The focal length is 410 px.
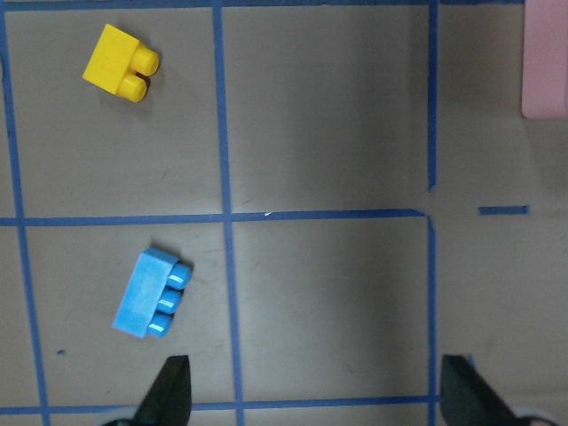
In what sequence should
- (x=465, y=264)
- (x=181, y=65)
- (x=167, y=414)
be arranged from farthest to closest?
1. (x=465, y=264)
2. (x=181, y=65)
3. (x=167, y=414)

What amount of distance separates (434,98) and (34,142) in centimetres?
44.7

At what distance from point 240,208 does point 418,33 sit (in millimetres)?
274

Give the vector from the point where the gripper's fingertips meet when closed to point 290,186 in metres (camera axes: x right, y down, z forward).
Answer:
(-0.007, -0.089, 0.308)

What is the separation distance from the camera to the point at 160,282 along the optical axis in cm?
45.2

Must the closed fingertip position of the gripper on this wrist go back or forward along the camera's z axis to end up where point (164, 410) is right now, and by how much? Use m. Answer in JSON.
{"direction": "back", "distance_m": 0.044}

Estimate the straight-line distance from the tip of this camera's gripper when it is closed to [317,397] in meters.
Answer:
0.38

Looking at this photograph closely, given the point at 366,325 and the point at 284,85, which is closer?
the point at 284,85

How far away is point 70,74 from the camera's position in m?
0.45

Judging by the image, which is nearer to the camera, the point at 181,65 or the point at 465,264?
the point at 181,65

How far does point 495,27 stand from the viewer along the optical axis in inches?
17.73

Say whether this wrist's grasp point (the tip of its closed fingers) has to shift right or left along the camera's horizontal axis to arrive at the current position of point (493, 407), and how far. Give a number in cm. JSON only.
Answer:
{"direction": "right", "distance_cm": 4.4}

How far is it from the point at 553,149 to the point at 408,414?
1.177 feet

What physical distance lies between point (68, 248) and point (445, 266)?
438mm

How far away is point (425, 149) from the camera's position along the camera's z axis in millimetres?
466

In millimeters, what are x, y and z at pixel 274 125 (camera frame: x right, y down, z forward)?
(-13, -99, 458)

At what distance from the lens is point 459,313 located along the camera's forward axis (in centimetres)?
49.3

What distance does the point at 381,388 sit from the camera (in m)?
0.50

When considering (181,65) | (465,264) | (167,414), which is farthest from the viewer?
(465,264)

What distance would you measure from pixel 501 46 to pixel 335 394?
1.463 feet

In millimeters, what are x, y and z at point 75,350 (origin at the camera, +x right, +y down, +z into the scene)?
(-250, 161, 489)

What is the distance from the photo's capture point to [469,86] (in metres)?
0.46

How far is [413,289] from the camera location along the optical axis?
1.600ft

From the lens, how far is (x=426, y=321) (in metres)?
0.49

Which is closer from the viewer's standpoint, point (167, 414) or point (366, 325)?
point (167, 414)

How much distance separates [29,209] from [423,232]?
1.479 feet

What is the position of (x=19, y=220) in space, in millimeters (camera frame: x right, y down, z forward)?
(-303, 7, 466)
